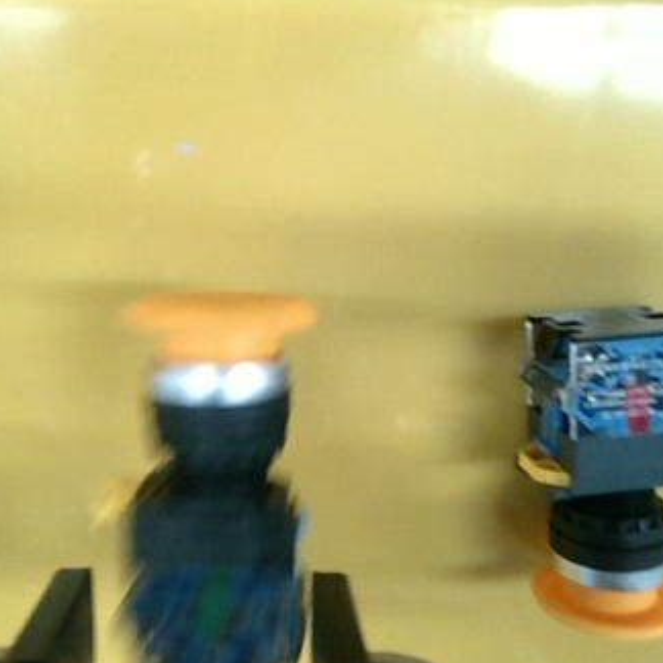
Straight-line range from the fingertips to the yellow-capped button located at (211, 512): 2 cm.
